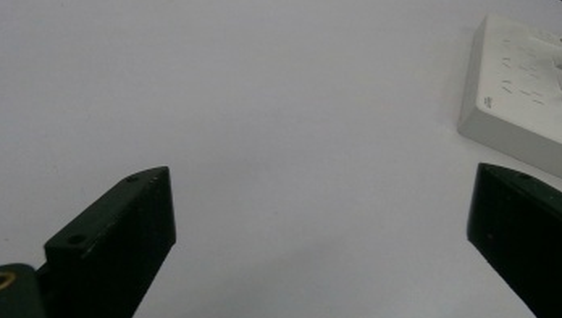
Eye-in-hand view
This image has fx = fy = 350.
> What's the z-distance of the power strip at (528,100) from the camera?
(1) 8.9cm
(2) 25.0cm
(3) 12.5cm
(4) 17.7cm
(2) 25.0cm
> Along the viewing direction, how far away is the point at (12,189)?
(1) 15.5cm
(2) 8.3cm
(1) 15.5cm
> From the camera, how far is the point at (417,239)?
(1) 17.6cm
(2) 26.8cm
(1) 17.6cm
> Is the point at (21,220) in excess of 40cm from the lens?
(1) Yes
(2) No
(2) No
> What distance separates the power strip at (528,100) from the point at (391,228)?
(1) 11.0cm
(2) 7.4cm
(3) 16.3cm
(3) 16.3cm
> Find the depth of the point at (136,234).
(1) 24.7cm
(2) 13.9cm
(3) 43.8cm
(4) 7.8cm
(4) 7.8cm
